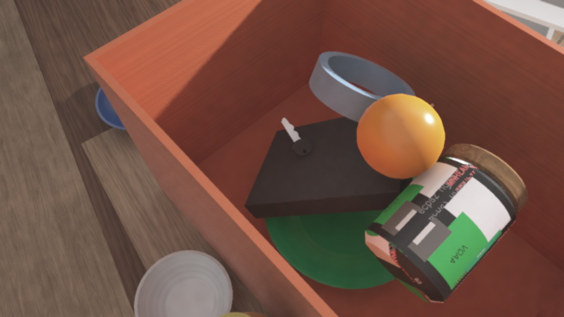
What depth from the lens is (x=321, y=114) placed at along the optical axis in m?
0.538

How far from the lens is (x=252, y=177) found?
49.3 centimetres

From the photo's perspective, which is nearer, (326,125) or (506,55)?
(506,55)

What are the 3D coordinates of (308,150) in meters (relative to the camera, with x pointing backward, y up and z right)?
(-0.421, 0.009, 0.027)

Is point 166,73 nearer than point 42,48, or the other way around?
point 166,73

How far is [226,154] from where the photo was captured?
508 mm

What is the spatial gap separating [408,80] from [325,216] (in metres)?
0.172

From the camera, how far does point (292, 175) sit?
41.2 centimetres

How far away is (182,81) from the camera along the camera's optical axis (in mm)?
381

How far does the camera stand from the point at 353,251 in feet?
1.459

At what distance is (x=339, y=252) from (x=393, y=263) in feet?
0.528

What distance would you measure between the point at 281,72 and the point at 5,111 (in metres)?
1.315

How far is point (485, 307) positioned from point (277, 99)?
0.330m

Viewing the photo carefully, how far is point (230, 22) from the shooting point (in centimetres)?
37.3

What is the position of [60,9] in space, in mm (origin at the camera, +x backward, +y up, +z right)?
(-639, 230, -340)

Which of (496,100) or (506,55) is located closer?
(506,55)

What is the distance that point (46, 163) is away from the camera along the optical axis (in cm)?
131.5
